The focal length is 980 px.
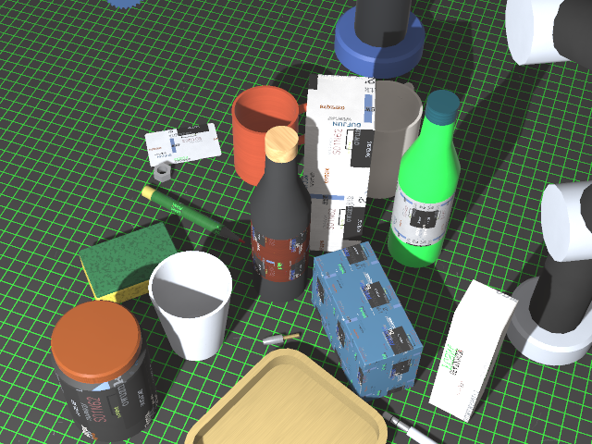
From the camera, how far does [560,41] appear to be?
0.785 m

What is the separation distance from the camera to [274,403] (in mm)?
973

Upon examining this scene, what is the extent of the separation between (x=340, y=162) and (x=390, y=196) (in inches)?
7.29

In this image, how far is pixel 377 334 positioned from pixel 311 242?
17.9 cm

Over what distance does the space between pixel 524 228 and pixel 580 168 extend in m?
0.118

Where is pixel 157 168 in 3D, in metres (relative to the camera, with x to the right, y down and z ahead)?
(-0.163, -0.063, 1.144)

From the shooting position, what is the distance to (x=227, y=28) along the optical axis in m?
1.304

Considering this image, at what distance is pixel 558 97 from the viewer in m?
1.237

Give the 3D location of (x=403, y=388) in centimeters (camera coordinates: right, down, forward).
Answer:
(10.8, 16.7, 98.5)

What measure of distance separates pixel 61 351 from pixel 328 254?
28.5cm

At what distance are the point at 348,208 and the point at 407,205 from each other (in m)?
0.063

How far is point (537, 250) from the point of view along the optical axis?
1.096 metres

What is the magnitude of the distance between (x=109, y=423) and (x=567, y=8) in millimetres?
543

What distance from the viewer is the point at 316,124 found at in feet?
3.039

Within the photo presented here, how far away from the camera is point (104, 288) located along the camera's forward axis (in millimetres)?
1018

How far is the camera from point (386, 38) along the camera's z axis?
122.3 cm

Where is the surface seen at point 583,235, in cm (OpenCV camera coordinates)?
(24.7, 1.2, 84.7)

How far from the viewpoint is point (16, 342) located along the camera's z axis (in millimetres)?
1011
